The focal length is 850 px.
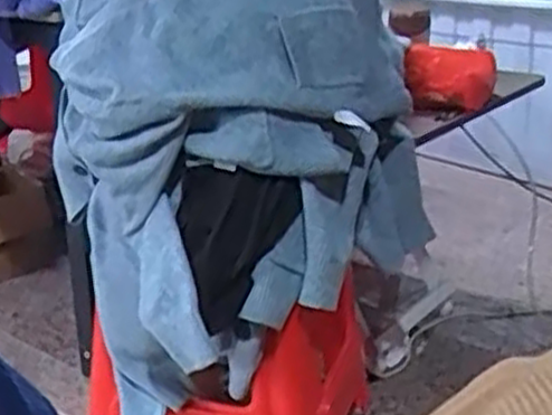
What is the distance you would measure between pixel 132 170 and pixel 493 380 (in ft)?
1.913

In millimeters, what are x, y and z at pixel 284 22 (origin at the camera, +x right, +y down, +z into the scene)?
(10, -230, 1055)

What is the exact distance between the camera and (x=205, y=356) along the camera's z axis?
1.053 metres

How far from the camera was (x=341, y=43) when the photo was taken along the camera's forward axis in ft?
3.413

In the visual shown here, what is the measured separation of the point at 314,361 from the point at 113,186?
0.366m

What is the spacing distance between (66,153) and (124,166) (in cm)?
18.7

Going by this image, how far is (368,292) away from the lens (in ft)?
6.207

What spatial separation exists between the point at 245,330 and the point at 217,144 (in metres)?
0.262

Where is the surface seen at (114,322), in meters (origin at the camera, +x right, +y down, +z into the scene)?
(-0.232, 0.165, 1.218)

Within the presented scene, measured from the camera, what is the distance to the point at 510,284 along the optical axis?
74.56 inches

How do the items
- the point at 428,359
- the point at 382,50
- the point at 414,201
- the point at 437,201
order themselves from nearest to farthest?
the point at 382,50, the point at 414,201, the point at 428,359, the point at 437,201

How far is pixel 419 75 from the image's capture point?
1.321 metres

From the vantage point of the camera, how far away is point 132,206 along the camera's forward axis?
1085 millimetres

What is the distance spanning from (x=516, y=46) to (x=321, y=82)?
1.268 metres

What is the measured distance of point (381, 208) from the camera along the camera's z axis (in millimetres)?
1268

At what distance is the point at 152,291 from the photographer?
1.086 meters

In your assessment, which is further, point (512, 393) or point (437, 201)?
point (437, 201)

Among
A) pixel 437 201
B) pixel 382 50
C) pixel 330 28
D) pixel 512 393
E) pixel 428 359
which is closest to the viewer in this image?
pixel 512 393

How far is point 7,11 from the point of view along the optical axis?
52.69 inches

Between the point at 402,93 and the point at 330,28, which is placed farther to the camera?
the point at 402,93

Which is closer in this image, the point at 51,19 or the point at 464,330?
the point at 51,19

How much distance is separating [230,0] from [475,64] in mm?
536

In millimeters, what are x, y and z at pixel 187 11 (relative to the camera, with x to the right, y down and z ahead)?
(-114, -250, 1077)
